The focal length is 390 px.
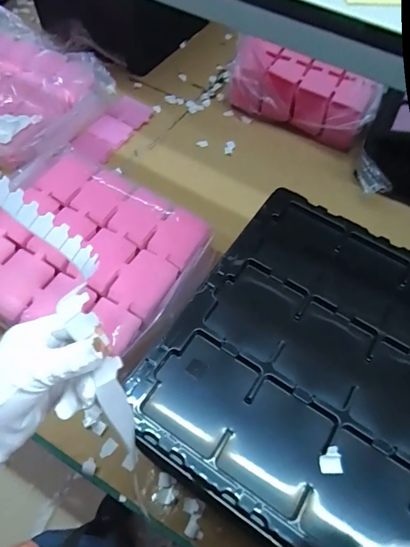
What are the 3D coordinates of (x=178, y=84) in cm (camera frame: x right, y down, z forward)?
(-7.1, -51.5, 106.9)

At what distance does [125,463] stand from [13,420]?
0.35 metres

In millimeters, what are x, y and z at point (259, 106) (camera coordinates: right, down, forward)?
(139, -425, 997)

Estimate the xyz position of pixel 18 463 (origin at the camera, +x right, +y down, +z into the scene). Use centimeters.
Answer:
(-57.4, 58.2, 120.0)

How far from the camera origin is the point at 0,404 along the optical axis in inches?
10.74

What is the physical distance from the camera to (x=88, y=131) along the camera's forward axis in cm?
94.1

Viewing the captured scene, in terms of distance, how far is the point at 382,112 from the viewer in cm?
90.5

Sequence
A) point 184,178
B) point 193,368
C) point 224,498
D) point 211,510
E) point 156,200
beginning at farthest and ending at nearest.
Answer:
point 184,178, point 156,200, point 211,510, point 193,368, point 224,498

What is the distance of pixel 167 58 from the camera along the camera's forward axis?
3.799 ft

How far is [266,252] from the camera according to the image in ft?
1.72

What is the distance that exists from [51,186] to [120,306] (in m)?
0.28

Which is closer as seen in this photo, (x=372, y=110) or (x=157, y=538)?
(x=372, y=110)

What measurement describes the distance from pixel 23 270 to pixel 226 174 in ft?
1.66

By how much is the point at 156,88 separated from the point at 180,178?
0.33 m

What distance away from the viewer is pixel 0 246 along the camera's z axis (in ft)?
2.10

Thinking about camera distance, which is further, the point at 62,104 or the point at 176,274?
the point at 62,104

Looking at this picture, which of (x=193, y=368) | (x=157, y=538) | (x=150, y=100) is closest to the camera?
(x=193, y=368)

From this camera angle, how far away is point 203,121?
101.7 cm

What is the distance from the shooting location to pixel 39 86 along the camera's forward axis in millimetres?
961

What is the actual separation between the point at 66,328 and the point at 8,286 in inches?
13.57

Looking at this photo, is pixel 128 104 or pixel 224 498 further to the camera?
pixel 128 104

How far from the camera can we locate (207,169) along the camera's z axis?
3.033 ft

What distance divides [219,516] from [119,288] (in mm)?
360
